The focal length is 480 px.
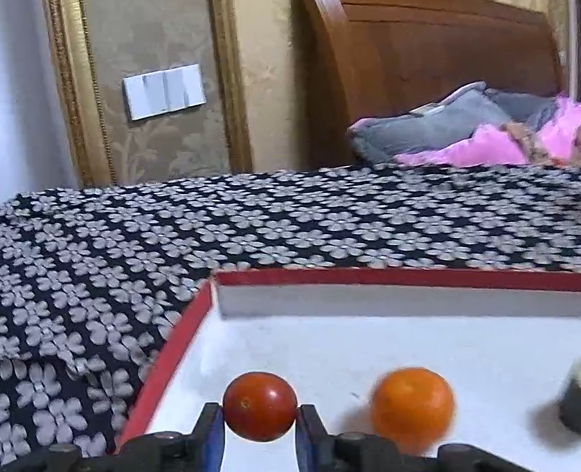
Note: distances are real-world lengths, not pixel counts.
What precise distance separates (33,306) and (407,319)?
31.3 centimetres

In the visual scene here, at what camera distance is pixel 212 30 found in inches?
38.69

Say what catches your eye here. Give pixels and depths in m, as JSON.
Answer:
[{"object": "bed headboard", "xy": [432, 69], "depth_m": 1.429}, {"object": "red tray", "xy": [419, 278], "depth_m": 0.307}]

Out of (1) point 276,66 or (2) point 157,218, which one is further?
(1) point 276,66

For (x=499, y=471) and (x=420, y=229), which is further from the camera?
(x=420, y=229)

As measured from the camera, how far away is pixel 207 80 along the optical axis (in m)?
1.011

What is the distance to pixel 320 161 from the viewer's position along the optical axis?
1285 mm

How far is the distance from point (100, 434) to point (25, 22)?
0.879m

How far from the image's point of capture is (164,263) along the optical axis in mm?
432

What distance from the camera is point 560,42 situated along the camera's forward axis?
2371 millimetres

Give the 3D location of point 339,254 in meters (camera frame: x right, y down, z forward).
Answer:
(0.042, 0.016, 0.418)

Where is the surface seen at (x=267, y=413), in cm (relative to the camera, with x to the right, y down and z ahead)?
(-0.7, 5.2, 13.3)

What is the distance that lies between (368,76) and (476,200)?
810mm

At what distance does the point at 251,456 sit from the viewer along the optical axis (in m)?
0.225

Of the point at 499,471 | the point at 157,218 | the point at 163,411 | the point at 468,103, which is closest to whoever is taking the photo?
the point at 499,471

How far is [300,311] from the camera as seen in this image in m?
0.321

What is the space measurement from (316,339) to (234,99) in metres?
0.856

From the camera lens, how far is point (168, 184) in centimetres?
63.6
